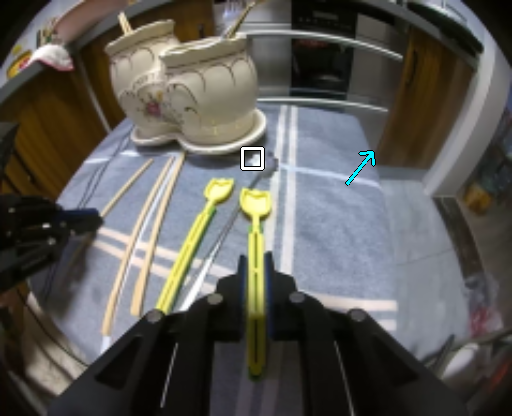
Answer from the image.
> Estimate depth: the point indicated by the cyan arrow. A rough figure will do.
28 in
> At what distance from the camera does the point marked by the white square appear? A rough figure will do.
8 in
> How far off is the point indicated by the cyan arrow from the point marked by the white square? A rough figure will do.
29 in
